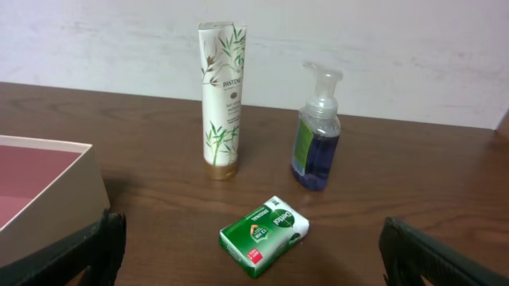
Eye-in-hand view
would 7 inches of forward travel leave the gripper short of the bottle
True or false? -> true
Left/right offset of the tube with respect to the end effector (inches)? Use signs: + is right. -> -1.6
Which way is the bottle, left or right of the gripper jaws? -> right
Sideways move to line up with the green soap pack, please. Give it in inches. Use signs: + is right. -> +0.5
